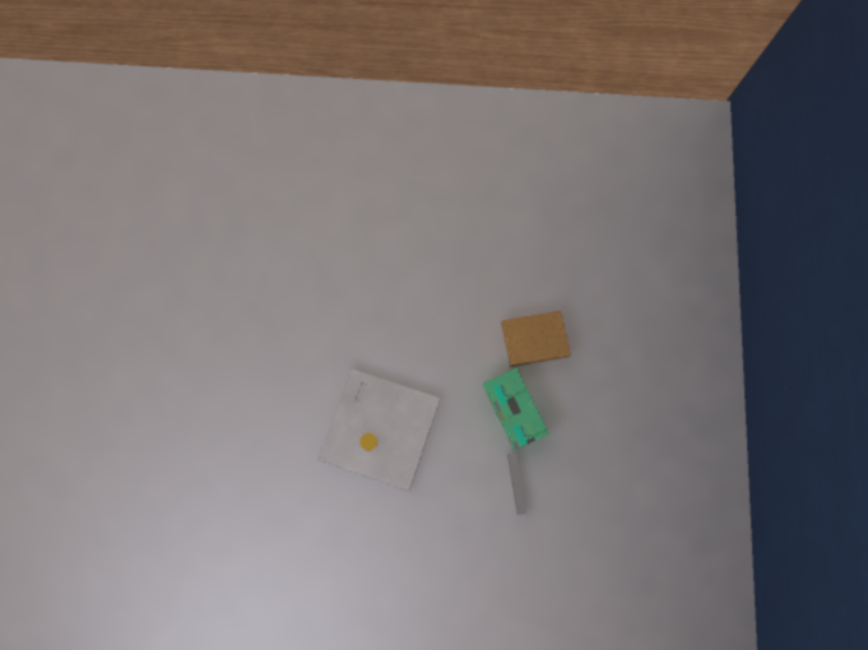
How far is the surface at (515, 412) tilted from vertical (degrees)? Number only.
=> 90
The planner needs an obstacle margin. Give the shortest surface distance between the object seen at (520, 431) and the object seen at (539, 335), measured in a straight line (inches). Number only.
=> 0.3
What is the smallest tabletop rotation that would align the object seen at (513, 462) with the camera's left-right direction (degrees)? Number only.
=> 82
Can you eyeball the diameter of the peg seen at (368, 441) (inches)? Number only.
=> 1.0
